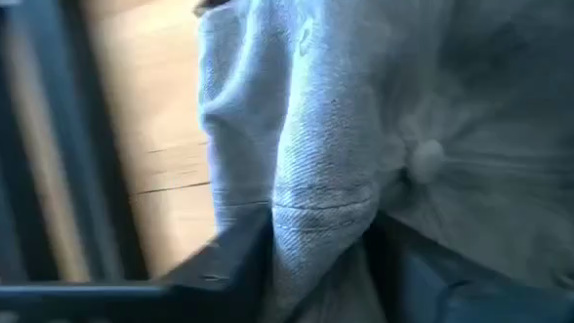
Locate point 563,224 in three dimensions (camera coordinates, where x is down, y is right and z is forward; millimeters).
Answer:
(24, 106, 117)

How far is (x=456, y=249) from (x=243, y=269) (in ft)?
0.291

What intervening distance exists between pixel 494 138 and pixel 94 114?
195 millimetres

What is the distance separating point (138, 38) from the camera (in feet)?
0.569

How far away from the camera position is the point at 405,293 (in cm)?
7.5

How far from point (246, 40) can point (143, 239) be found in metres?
0.131

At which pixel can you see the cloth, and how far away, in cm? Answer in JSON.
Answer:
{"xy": [316, 253], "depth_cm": 8.1}

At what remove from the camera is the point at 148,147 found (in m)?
0.177

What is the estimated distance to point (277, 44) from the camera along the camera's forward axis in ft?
0.348

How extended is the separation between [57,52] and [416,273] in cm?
19.7

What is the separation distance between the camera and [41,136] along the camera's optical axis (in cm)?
18.7

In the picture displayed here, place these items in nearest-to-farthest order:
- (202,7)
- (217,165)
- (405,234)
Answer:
(405,234), (217,165), (202,7)

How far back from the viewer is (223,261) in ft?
0.219

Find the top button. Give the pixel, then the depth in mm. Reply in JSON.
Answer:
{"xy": [424, 159], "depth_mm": 115}

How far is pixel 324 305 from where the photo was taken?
0.307 feet

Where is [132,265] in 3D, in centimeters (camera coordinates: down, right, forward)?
(5.9, -8.7, 17.8)

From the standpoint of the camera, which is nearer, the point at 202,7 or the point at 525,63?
the point at 525,63

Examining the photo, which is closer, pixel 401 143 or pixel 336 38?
pixel 336 38

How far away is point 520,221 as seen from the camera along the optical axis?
0.389ft
